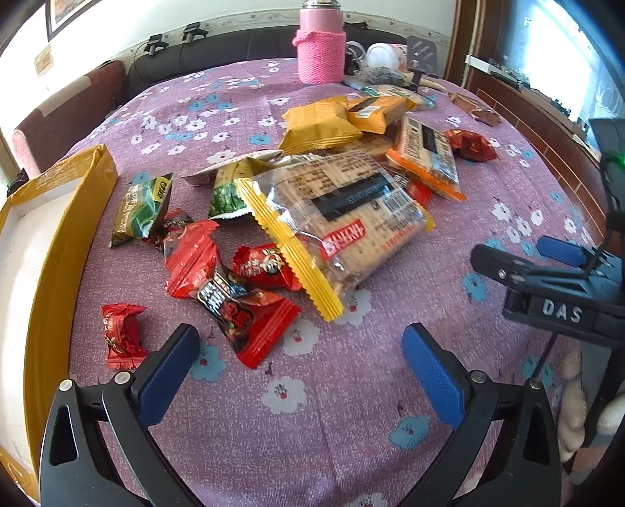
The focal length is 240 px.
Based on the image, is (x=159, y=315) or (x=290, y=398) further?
(x=159, y=315)

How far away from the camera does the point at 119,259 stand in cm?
13.9

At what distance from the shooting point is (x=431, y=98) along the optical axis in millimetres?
341

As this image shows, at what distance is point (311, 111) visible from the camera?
17.5cm

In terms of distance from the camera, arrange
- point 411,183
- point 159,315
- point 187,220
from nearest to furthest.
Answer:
point 159,315 → point 187,220 → point 411,183

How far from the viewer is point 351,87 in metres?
0.334

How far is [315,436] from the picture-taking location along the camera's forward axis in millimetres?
86

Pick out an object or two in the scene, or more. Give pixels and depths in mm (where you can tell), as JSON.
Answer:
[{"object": "yellow-rimmed box", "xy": [62, 218]}, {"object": "small red candy", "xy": [121, 335], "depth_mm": 92}, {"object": "purple flowered tablecloth", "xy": [351, 390], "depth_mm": 98}, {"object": "yellow-edged cracker pack", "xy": [336, 222], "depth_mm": 114}]

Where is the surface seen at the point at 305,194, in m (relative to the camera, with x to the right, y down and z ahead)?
(0.002, -0.030, 0.117)

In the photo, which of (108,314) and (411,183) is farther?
(411,183)

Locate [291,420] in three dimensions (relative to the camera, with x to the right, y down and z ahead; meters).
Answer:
(-0.004, 0.074, 0.090)

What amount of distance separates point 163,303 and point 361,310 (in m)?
0.112

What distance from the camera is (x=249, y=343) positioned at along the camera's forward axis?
0.105 metres

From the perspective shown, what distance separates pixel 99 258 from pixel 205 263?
11.2cm

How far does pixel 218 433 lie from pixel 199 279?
7.7cm

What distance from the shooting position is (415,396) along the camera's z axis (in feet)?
0.307

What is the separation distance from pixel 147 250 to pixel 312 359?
0.129m

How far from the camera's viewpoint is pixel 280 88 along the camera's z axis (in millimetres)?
301
